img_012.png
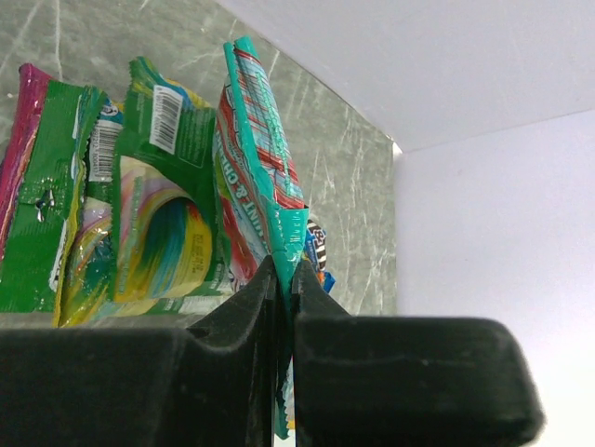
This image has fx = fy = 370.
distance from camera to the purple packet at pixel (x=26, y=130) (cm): 21.1
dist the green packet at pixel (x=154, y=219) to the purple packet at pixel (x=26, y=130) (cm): 10.6
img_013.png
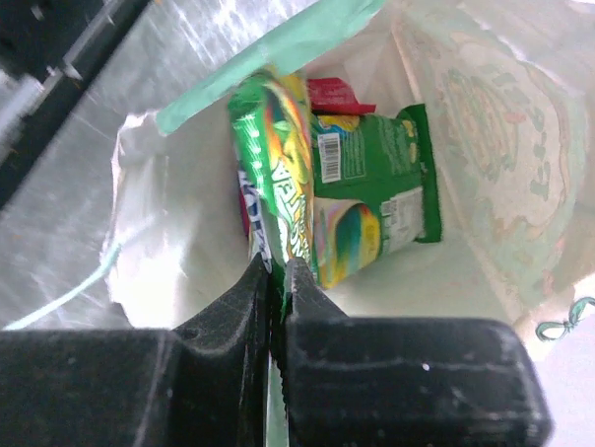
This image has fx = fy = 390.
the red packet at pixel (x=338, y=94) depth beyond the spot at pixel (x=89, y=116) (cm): 7.7
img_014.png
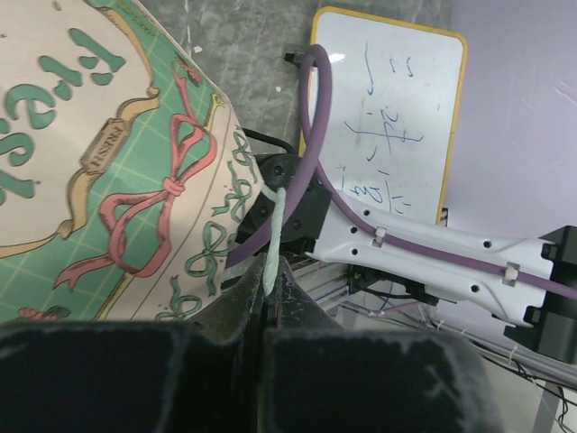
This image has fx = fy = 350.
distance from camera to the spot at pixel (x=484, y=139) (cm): 75.4
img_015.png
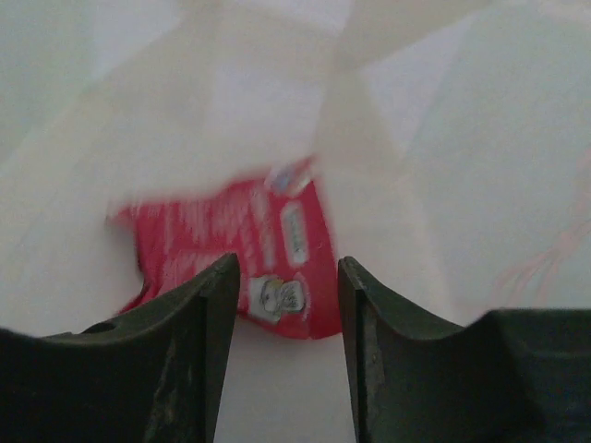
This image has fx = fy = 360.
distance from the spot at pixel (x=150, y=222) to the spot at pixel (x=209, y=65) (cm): 15.8
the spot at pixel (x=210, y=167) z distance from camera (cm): 21.5
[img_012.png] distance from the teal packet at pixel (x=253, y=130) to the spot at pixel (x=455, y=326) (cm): 11.3
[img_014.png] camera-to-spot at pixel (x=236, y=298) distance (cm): 9.6
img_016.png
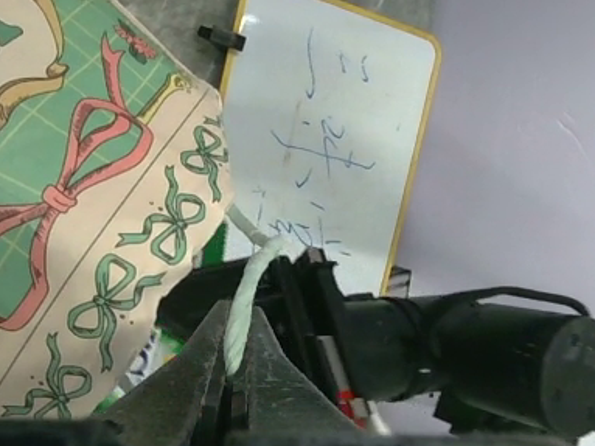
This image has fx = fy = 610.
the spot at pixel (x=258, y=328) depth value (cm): 12.2
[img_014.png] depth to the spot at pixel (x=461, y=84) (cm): 46.4
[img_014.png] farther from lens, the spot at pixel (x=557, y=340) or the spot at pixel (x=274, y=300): spot at pixel (x=557, y=340)
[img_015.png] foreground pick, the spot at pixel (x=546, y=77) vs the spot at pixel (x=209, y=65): spot at pixel (x=209, y=65)
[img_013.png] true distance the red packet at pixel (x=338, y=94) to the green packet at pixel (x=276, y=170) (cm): 23.6
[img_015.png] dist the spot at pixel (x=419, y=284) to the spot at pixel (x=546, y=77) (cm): 37.9
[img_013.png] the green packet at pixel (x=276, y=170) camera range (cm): 13.6
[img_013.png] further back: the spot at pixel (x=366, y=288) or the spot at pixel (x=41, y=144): spot at pixel (x=366, y=288)
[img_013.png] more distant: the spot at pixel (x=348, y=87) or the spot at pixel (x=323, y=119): spot at pixel (x=348, y=87)
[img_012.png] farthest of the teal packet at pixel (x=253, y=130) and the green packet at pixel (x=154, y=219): green packet
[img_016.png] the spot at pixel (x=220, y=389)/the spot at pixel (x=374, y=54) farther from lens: spot at pixel (x=374, y=54)
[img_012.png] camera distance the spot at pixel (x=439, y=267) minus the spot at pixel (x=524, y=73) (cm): 16.9
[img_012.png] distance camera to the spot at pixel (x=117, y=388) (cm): 3.0
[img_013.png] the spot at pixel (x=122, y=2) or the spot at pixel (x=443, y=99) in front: spot at pixel (x=122, y=2)
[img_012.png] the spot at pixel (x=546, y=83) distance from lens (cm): 49.9
